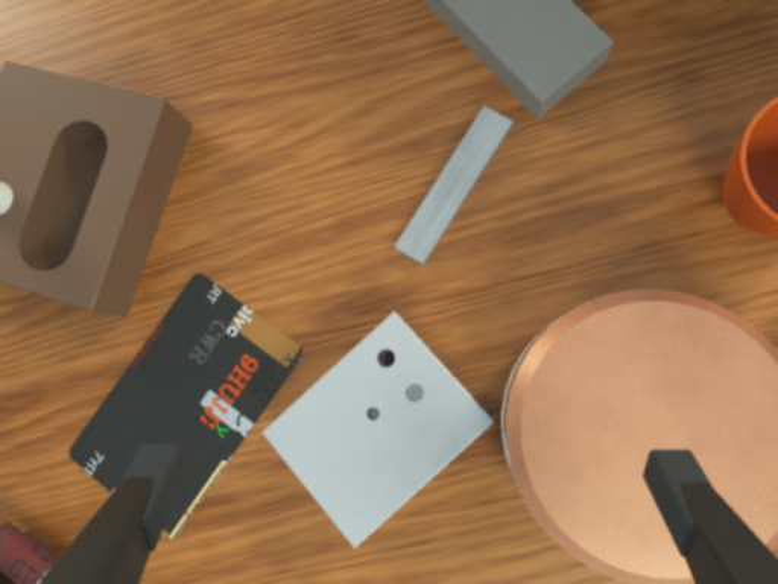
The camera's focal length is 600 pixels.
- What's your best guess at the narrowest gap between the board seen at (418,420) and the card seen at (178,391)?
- Approx. 0.7 centimetres
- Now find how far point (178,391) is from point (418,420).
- Approx. 9.4 centimetres
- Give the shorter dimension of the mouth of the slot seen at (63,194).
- Approx. 2.2 centimetres
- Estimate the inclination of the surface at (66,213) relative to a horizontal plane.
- Approx. 0°
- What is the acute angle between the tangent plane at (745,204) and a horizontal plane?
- Approx. 80°
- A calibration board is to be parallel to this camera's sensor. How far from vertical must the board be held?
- Approx. 79°
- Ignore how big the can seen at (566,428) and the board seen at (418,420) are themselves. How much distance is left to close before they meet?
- Approx. 0.3 centimetres
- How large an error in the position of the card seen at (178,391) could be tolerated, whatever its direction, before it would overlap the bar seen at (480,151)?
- Approx. 5.1 centimetres
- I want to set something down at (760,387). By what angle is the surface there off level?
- Approx. 0°
